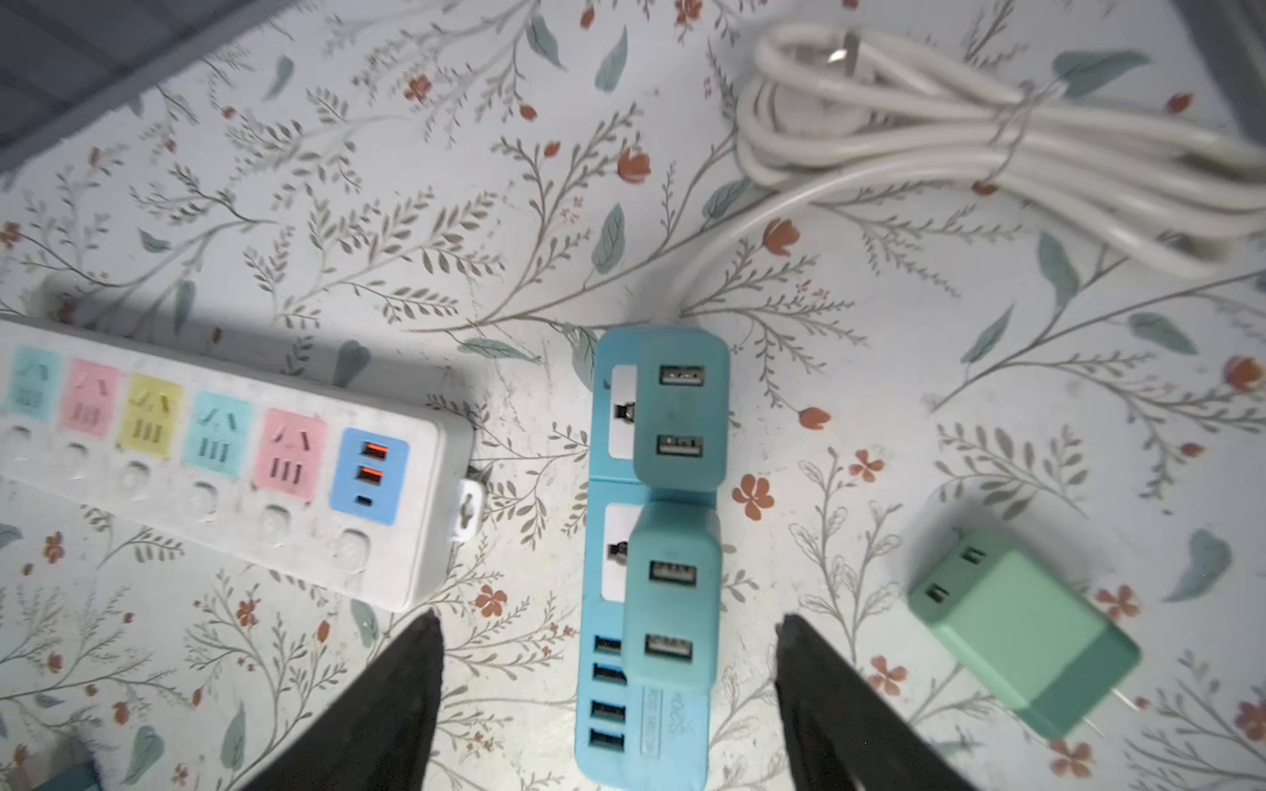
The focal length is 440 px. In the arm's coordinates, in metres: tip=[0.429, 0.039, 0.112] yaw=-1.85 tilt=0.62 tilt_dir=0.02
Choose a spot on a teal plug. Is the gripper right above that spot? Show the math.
Teal plug: pixel (674, 601)
Going straight down, the gripper lands at: (624, 595)
Offset right in the picture: about 0.014 m
Offset up in the picture: about 0.000 m
Picture right, in the arm's axes = (cos(yaw), sin(yaw)) = (cos(-1.85), sin(-1.85)) = (-0.276, -0.961)
Picture up, in the arm's axes = (-sin(yaw), cos(yaw)) = (0.961, -0.276)
Move = offset right * picture right + offset up * picture up = 0.014 * (-0.276, -0.961) + 0.000 * (0.961, -0.276) = (-0.004, -0.013) m
Target = tip + move = (0.429, 0.039) + (-0.004, -0.013) = (0.425, 0.026) m
Distance to move = sqrt((-0.004)^2 + (-0.013)^2) = 0.014 m
Lined up (within 0.02 m)? 0.014 < 0.02, so yes
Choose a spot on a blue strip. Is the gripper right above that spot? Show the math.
Blue strip: pixel (611, 720)
Going straight down, the gripper lands at: (624, 595)
Offset right in the picture: about -0.013 m
Offset up in the picture: about -0.056 m
Picture right, in the arm's axes = (cos(yaw), sin(yaw)) = (cos(-1.85), sin(-1.85)) = (-0.276, -0.961)
Picture up, in the arm's axes = (-sin(yaw), cos(yaw)) = (0.961, -0.276)
Move = offset right * picture right + offset up * picture up = -0.013 * (-0.276, -0.961) + (-0.056) * (0.961, -0.276) = (-0.050, 0.028) m
Target = tip + move = (0.429, 0.039) + (-0.050, 0.028) = (0.379, 0.067) m
Distance to move = sqrt((-0.050)^2 + 0.028^2) = 0.057 m
Lined up (within 0.02 m)? 0.057 >= 0.02, so no
